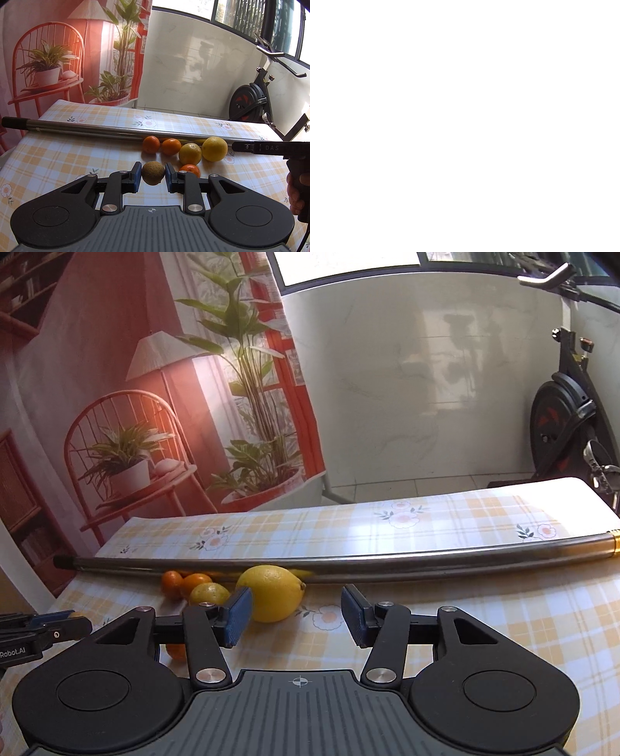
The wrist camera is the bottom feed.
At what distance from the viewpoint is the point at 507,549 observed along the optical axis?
0.721ft

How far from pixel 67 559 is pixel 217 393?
2.269ft

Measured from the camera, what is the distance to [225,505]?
104.9 centimetres

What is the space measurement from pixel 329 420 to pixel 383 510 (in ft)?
3.247

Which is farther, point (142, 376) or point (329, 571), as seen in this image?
point (142, 376)

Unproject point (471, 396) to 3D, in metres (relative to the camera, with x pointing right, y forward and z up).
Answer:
(0.788, 1.040, 0.568)

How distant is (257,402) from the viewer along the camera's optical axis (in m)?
0.960

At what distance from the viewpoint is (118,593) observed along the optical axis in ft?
1.222

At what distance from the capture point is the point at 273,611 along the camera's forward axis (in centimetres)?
25.0

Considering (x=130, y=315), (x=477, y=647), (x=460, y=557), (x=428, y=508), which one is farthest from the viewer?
(x=130, y=315)

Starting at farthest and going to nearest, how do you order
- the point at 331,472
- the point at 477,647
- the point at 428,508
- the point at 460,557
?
the point at 331,472 → the point at 428,508 → the point at 460,557 → the point at 477,647

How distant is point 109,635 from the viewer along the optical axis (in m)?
0.069

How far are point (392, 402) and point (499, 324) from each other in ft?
2.186

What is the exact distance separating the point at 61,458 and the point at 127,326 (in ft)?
1.512

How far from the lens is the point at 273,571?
0.848 ft

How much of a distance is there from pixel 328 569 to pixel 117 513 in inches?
33.63

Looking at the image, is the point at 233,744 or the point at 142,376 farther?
the point at 142,376

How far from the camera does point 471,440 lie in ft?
3.790

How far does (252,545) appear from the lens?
0.391 meters

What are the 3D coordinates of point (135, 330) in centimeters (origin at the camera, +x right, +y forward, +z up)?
(-50.3, 64.6, 60.0)

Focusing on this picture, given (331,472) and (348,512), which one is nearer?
(348,512)

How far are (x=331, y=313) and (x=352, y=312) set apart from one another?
8.7 centimetres

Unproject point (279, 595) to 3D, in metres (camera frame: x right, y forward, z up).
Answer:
(-0.015, 0.249, -0.063)
